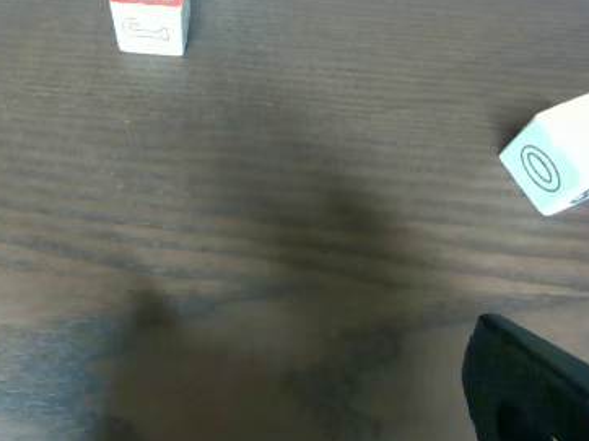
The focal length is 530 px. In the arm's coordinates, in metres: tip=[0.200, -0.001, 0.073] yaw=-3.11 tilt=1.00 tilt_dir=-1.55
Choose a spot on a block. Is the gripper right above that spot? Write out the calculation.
Block: pixel (578, 150)
Going straight down, the gripper lands at: (208, 398)
Offset right in the image: about 0.126 m
Offset up in the image: about 0.075 m
Image right, in the arm's axes = (cos(yaw), sin(yaw)) = (cos(-3.11), sin(-3.11)) = (-1.000, -0.032)
Image up, in the arm's axes = (-sin(yaw), cos(yaw)) = (0.032, -1.000)
Move = offset right * image right + offset up * image up = 0.126 * (-1.000, -0.032) + 0.075 * (0.032, -1.000) = (-0.124, -0.079) m
New position = tip + move = (0.200, -0.001) + (-0.124, -0.079) = (0.076, -0.080) m
Distance to move = sqrt((-0.124)^2 + (-0.079)^2) = 0.147 m
Lined up (within 0.02 m)? 0.147 >= 0.02, so no
